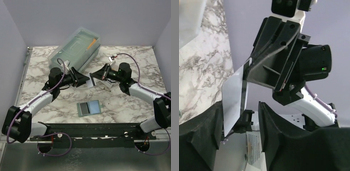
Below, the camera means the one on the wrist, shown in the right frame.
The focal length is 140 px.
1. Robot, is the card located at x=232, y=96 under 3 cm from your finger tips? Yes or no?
Yes
